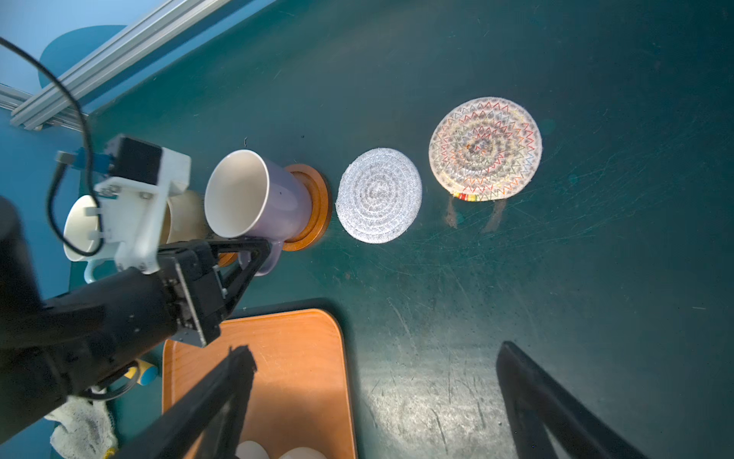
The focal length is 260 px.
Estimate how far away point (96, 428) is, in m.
0.43
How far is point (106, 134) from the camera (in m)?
0.57
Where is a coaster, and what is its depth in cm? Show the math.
Pixel: (486, 149)
Opposite edges: (480, 98), (490, 200)
Size in pixels = √((490 − 480)² + (200 − 98)²) = 102 px
Physical size ≈ 10.4 cm
Distance from the camera = focal length × physical size ÷ size in pixels = 260 × 10.4 ÷ 102 = 26.5 cm
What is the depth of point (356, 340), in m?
0.29
